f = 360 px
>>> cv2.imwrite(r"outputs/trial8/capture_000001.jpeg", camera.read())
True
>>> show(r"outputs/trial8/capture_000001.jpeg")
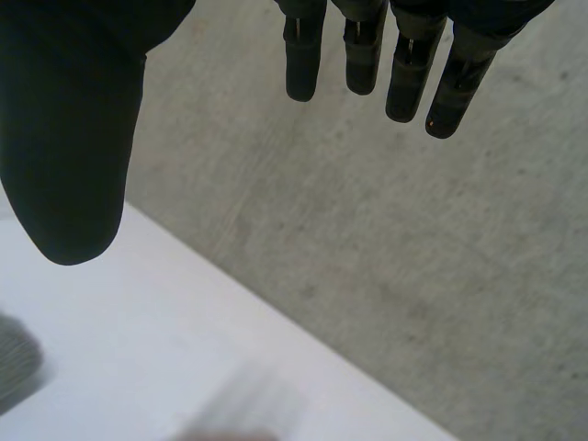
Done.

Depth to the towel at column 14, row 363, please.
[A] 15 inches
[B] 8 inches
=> [A]
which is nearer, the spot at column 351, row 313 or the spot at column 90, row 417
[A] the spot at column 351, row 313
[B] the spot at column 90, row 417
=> [B]
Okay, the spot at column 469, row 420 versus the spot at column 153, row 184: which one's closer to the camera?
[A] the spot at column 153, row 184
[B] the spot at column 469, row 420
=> [B]
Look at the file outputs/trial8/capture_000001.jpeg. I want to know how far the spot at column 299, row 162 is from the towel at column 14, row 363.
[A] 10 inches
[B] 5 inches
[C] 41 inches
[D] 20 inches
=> [D]
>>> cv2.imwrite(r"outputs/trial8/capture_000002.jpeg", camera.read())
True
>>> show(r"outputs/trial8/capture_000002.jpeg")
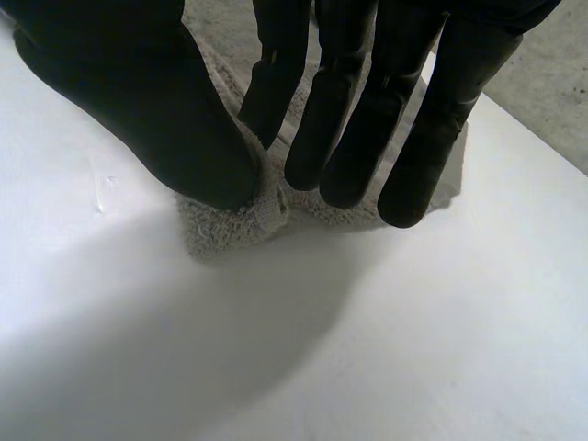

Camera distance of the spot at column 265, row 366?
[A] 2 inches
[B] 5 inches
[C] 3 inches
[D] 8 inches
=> [D]
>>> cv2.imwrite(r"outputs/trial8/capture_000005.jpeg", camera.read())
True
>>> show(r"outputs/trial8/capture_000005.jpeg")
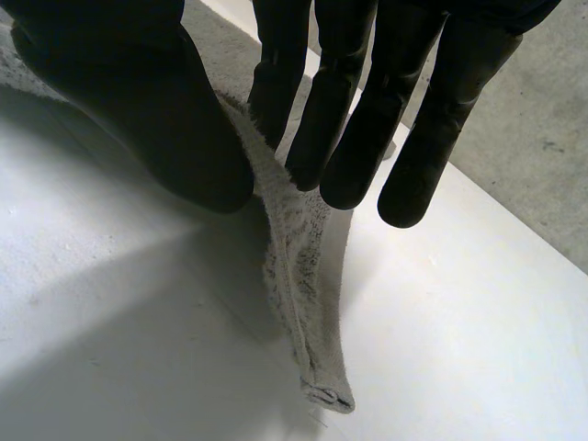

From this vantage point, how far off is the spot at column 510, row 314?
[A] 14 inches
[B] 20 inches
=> [A]
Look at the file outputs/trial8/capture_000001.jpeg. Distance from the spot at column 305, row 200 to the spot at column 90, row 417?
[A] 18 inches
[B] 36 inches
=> [A]
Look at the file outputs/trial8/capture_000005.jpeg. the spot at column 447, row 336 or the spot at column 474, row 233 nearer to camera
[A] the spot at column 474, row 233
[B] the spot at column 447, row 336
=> [B]
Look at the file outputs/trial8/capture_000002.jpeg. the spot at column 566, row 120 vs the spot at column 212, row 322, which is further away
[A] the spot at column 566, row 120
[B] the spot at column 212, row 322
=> [A]
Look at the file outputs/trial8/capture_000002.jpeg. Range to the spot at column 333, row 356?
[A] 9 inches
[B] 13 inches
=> [A]
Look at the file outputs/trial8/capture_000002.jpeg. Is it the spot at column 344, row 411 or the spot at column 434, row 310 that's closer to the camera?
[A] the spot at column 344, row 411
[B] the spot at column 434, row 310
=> [A]
